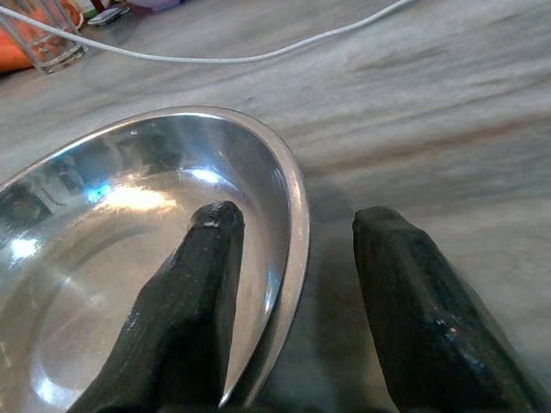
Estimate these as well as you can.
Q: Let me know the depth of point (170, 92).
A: Close to 23.8 cm.
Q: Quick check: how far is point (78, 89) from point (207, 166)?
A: They're about 20.6 cm apart.
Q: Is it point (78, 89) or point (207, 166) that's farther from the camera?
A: Point (78, 89) is farther.
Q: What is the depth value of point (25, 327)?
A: Roughly 15.0 cm from the viewpoint.
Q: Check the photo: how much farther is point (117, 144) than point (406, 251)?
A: by 10.0 cm
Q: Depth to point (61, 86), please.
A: Its depth is about 32.5 cm.
